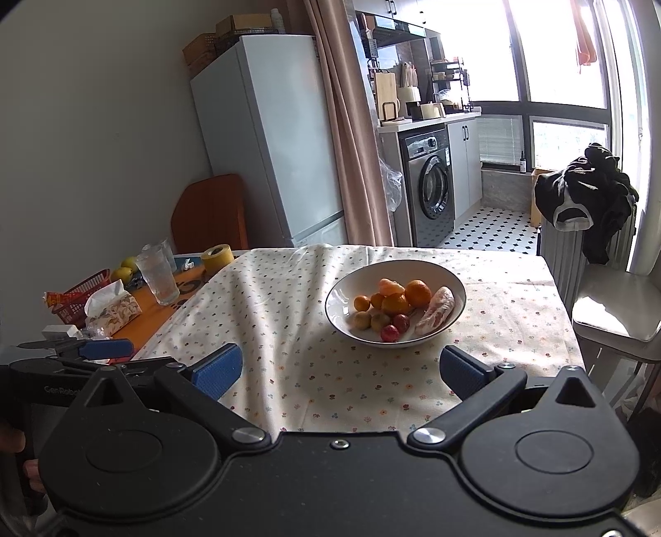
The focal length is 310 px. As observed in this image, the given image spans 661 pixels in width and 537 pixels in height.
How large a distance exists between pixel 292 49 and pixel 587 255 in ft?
4.78

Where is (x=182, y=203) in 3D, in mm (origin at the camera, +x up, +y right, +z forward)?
(337, -768, 1343)

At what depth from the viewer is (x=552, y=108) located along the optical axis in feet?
6.00

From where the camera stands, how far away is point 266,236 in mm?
1326

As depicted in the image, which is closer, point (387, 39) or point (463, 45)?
point (387, 39)

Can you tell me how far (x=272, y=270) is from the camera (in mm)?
672

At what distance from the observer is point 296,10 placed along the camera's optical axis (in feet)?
3.47

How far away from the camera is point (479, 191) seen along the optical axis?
2.57 metres

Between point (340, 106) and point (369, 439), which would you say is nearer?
point (369, 439)

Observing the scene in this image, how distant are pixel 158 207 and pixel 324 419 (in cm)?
137.0

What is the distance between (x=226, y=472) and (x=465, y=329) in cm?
40.6

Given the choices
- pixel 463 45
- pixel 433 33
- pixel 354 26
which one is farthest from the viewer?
pixel 463 45

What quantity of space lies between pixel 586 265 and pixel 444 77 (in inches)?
86.79

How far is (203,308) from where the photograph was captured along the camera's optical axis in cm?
57.3

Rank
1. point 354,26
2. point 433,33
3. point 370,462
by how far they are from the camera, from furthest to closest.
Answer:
1. point 433,33
2. point 354,26
3. point 370,462

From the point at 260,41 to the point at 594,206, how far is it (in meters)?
1.39

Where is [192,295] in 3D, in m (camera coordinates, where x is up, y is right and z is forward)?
(-0.051, -0.337, 0.651)

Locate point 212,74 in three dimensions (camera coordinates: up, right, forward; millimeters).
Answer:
(864, -555, 1055)

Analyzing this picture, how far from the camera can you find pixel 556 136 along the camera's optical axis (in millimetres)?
1973

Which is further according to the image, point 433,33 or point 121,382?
point 433,33

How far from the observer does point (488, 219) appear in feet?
7.88

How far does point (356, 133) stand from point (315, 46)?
0.46 m

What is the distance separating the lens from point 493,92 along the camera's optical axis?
2.17 meters
